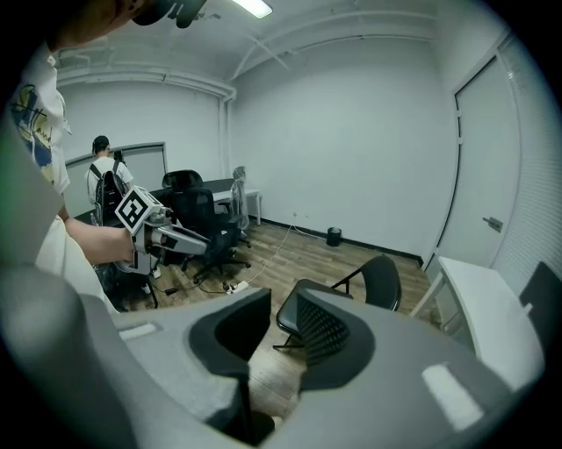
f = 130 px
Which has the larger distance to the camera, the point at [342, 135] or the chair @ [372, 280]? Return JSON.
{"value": "point at [342, 135]"}
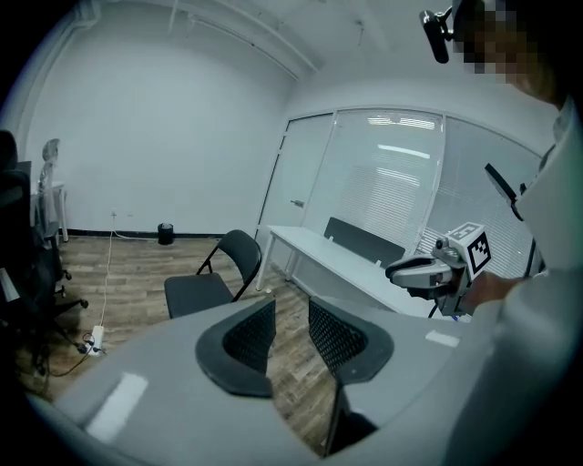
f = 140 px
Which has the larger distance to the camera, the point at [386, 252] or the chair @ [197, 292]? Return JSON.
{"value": "point at [386, 252]"}
